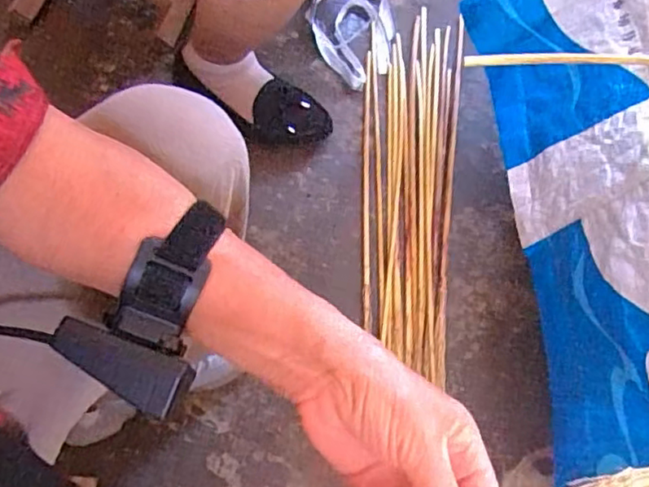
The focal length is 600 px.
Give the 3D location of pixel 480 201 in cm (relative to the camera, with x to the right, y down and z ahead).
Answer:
(21.8, -6.0, 82.2)

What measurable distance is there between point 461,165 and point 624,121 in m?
0.29

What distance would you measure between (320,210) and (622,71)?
0.40 metres

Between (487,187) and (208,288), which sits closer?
(208,288)

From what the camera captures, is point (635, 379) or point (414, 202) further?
point (414, 202)

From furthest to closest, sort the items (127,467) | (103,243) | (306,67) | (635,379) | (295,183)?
(306,67), (295,183), (127,467), (635,379), (103,243)

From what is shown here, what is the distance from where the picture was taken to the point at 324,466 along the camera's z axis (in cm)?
67.0

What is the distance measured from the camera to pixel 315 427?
1.056 feet

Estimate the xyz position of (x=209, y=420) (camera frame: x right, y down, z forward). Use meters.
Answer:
(-0.122, 0.187, 0.678)

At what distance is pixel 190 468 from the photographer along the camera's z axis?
0.66m

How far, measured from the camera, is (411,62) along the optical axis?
0.92 metres

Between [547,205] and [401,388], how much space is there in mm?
415

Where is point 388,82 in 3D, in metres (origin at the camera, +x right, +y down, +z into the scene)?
(0.099, -0.251, 0.905)

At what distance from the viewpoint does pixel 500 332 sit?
0.74m

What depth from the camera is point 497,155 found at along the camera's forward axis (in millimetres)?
854

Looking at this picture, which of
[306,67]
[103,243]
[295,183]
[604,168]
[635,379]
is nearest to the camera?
[103,243]

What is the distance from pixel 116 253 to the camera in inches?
11.94

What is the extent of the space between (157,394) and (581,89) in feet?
1.80

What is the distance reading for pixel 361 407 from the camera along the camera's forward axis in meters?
0.30

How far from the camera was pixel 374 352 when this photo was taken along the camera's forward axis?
30.7 centimetres

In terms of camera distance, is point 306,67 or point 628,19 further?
point 306,67

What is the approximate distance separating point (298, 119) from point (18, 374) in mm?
517

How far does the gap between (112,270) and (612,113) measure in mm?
527
